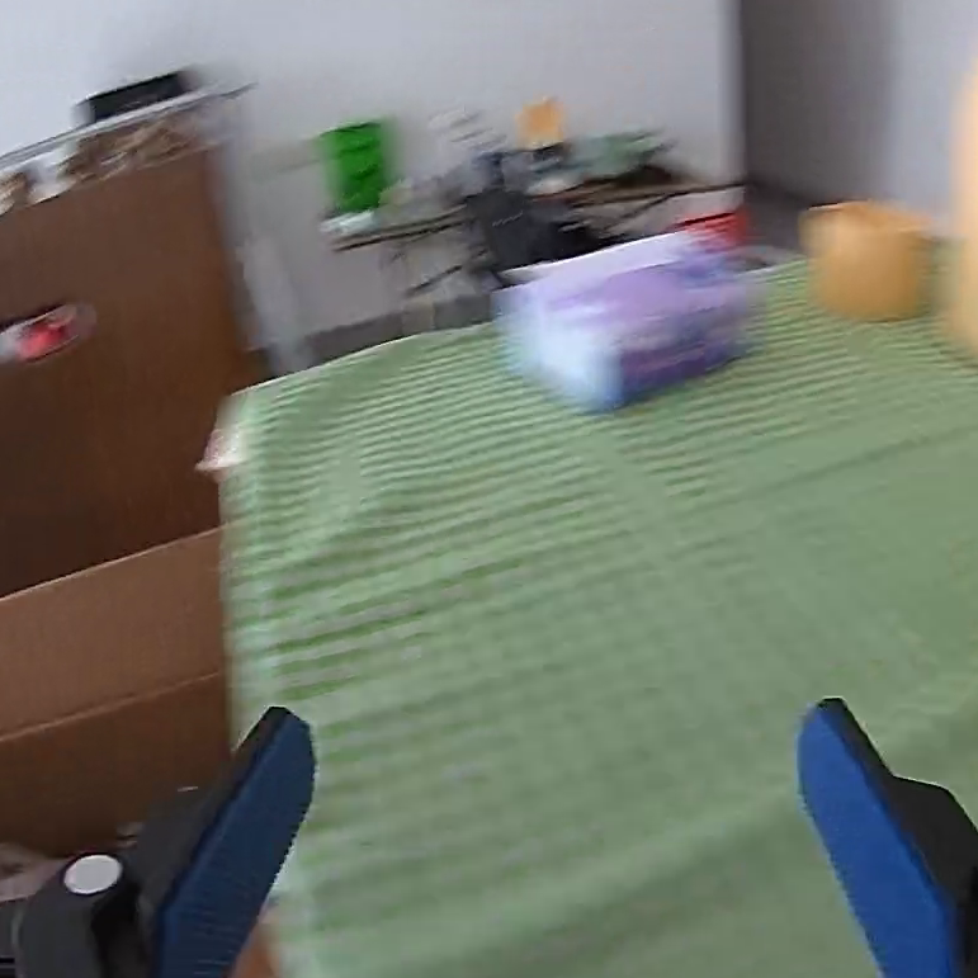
Along its longest axis, how long is the tissue box at <615, 326>? Roughly is fine. Reply in plain English.
I'd guess 17 centimetres.
Find the depth of the cardboard box at <45, 716>. Roughly is fine. Reply in plain English.
It's about 39 centimetres away.
